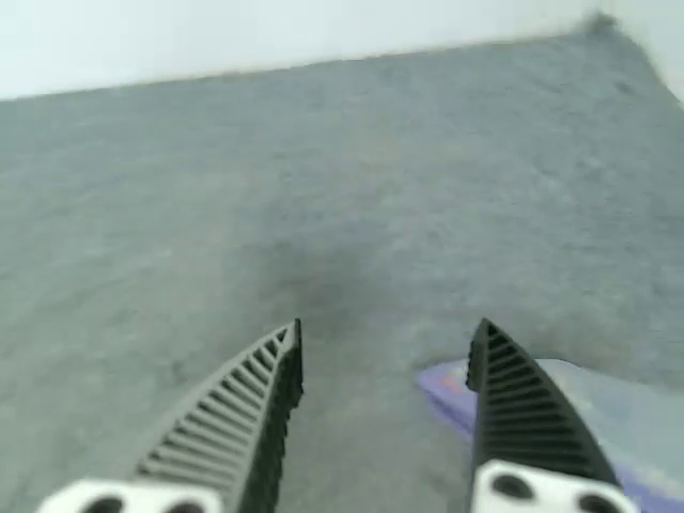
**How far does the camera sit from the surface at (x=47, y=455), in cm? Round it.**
26 cm

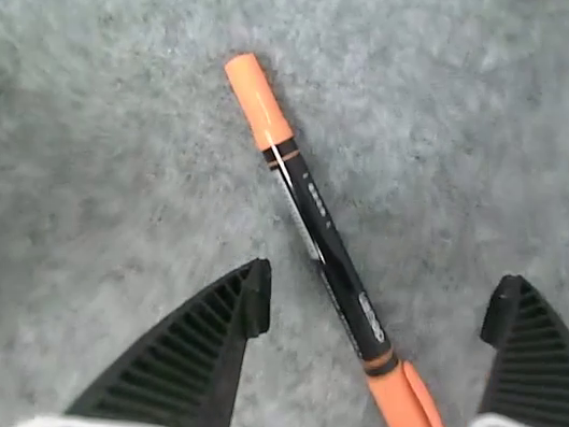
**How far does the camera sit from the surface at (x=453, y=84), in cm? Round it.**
15 cm

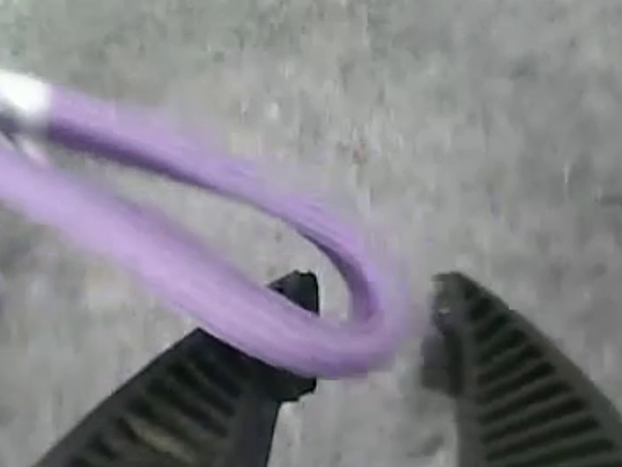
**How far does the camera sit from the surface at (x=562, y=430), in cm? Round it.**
9 cm

